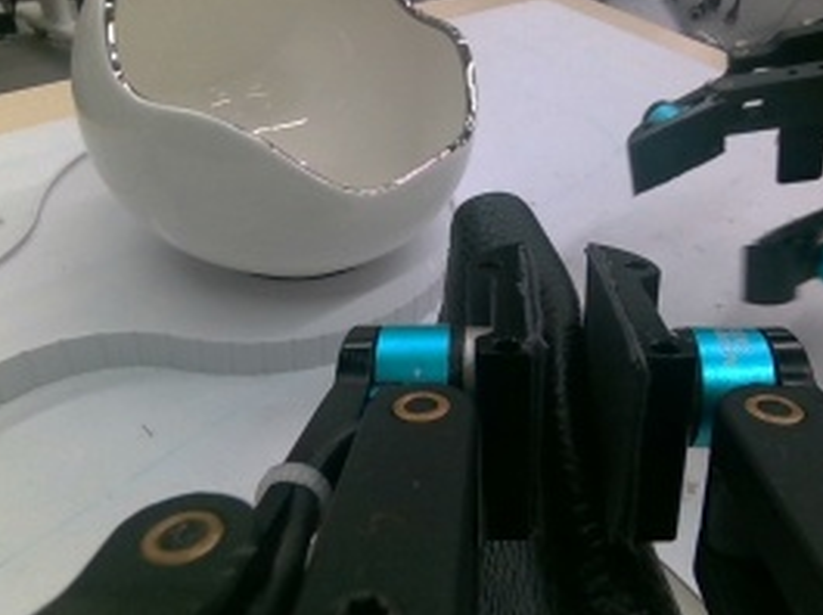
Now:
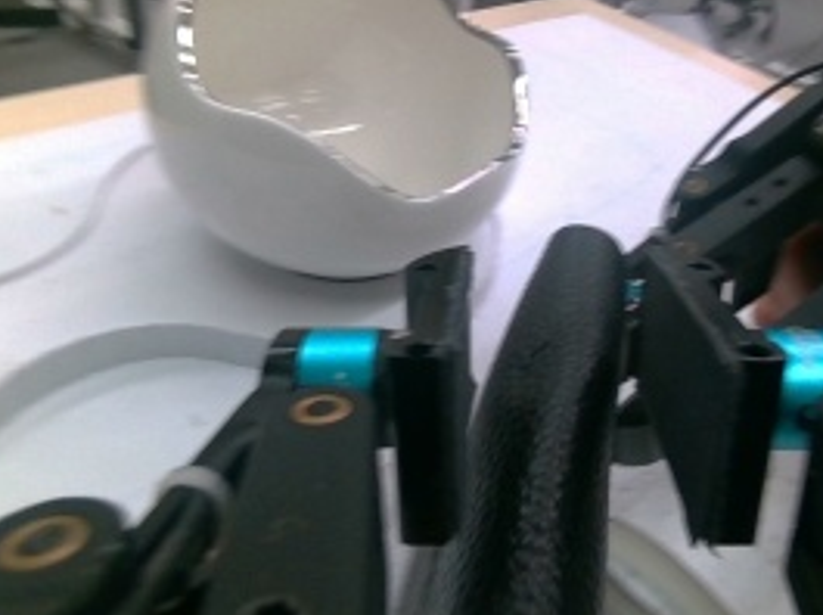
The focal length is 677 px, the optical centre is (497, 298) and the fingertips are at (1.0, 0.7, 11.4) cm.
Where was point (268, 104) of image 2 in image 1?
[208, 101]
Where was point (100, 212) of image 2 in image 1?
[40, 221]
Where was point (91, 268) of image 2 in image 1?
[32, 279]
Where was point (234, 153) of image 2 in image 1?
[171, 153]
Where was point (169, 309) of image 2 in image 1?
[115, 317]
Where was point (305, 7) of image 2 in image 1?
out of view
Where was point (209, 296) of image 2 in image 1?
[157, 302]
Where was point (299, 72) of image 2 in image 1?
[240, 67]
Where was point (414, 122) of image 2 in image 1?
[364, 114]
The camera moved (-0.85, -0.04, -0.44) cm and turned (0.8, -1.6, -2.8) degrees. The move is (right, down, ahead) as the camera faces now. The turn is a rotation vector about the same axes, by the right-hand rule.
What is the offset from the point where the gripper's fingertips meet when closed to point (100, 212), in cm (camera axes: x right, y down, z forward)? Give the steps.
Same point in image 1: (40, 221)
Lens distortion: small, but the parallax is too slight for a reliable depth
Depth by eye ~ 26.6 cm
Right of the camera = (x - centre x) * depth / focal length = (100 - 497) * 26.6 / 677 = -15.6 cm
Down from the camera = (y - centre y) * depth / focal length = (212 - 298) * 26.6 / 677 = -3.4 cm
Offset = (right, down, depth) - fingertips = (-15.6, -3.4, 26.6) - (1.0, 0.7, 11.4) = (-16.6, -4.1, 15.2) cm
Would closing now pinch that exact spot? no
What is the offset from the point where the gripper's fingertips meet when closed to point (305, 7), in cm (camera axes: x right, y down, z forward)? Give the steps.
Same point in image 1: out of view, so can't triangulate
Depth by eye ~ 25.8 cm
Right of the camera = (x - centre x) * depth / focal length = (305 - 497) * 25.8 / 677 = -7.3 cm
Down from the camera = (y - centre y) * depth / focal length = (7 - 298) * 25.8 / 677 = -11.1 cm
Offset = (right, down, depth) - fingertips = (-7.3, -11.1, 25.8) - (1.0, 0.7, 11.4) = (-8.3, -11.8, 14.4) cm
Would closing now pinch that exact spot? no
